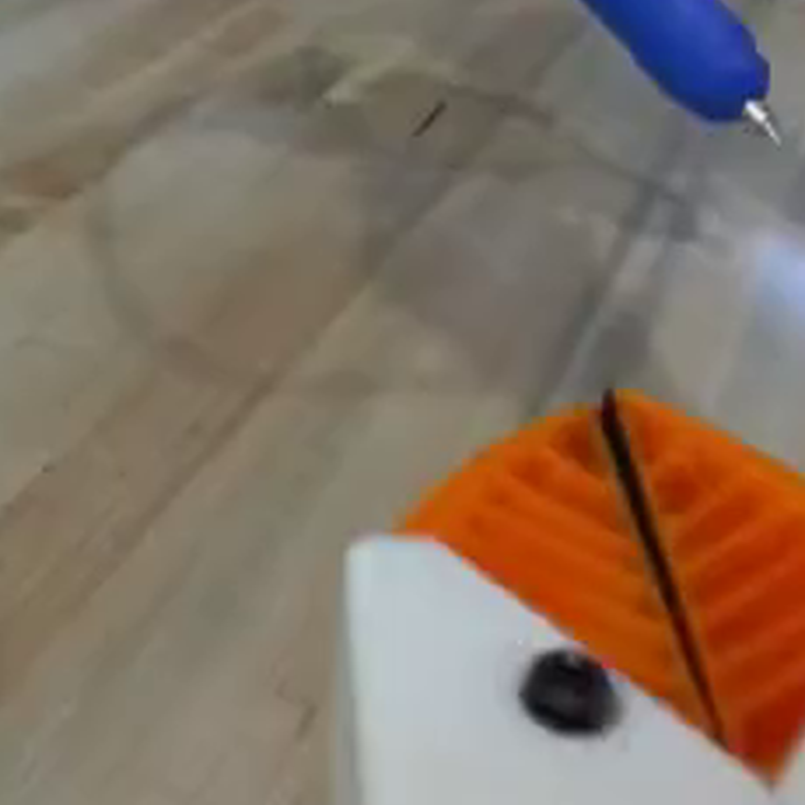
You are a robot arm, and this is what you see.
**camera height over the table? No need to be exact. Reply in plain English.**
The lens's height over the table is 11 inches.

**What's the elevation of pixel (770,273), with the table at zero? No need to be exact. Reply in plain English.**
Relative to the table, the height of pixel (770,273) is 0 inches.

